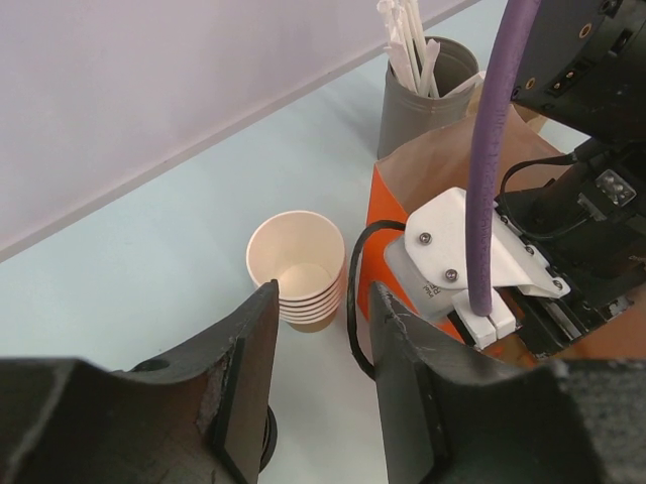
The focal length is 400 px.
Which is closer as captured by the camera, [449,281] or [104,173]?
[449,281]

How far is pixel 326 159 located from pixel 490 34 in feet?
1.328

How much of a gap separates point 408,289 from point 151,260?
44.2cm

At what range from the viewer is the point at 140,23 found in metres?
0.453

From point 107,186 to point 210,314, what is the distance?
0.271 m

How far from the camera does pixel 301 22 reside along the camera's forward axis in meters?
0.584

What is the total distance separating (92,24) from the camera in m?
0.425

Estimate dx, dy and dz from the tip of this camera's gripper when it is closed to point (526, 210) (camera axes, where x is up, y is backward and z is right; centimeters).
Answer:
(3.6, -6.0, 10.9)

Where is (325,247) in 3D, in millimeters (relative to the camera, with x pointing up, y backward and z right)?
(-2, -393, -1)

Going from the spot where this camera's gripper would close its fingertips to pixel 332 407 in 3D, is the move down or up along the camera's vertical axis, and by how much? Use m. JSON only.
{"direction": "down", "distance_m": 0.160}

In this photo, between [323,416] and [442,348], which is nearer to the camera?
[442,348]

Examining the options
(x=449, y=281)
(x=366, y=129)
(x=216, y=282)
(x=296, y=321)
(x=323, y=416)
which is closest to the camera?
(x=449, y=281)

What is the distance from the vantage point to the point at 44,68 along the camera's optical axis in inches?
16.82

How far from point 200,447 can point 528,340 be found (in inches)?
7.16

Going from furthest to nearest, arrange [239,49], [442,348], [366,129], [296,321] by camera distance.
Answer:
[366,129] > [239,49] > [296,321] > [442,348]

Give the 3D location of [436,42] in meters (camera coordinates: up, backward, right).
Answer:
(0.229, -0.442, 0.124)

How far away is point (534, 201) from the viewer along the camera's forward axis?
0.216 m

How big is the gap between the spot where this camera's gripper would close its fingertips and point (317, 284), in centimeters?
27.7

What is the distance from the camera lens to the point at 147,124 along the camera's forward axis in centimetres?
55.0

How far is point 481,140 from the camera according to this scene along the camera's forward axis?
112 mm

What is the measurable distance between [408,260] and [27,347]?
1.680 ft

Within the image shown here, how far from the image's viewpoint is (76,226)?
1.811 feet

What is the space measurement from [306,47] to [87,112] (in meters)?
0.333

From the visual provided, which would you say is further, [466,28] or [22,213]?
[466,28]

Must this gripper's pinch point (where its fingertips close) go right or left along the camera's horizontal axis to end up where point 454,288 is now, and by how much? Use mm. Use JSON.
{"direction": "right", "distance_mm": 53}

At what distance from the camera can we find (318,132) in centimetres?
61.2

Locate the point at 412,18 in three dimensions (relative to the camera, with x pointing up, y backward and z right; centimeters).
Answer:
(25.9, -44.8, 9.8)
